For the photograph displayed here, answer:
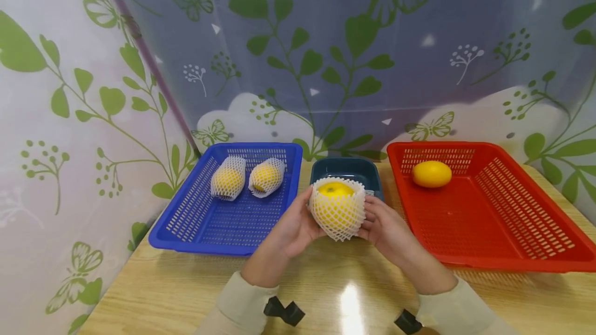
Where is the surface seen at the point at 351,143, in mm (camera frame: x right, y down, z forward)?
(153, -77, 666)

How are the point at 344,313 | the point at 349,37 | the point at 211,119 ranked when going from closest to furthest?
the point at 344,313 < the point at 349,37 < the point at 211,119

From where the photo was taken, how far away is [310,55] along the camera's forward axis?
20.43 inches

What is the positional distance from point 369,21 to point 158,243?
2.034 feet

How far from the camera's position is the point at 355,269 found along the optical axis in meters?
0.461

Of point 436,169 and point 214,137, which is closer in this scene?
point 436,169

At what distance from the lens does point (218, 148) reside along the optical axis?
66.4 centimetres

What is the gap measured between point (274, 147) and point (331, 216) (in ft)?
1.205

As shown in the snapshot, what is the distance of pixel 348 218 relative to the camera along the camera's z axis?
34.8cm

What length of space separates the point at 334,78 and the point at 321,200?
0.354 meters

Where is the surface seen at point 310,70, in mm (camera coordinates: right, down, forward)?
(30, -248, 540)

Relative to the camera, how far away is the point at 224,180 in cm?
58.2

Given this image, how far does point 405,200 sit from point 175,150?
0.609 metres

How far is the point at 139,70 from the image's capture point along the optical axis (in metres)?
0.544

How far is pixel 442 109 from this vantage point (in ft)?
1.866

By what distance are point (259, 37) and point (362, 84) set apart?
0.839 feet

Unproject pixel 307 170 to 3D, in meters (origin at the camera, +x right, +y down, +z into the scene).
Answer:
(0.029, 0.008, 0.720)

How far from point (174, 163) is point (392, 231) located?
0.593 m

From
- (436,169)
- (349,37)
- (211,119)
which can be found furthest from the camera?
(211,119)

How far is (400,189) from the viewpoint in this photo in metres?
0.483

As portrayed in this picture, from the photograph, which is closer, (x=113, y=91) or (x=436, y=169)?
(x=113, y=91)

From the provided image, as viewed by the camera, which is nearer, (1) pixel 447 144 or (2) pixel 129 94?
(2) pixel 129 94

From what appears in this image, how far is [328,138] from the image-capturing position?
67.2 cm
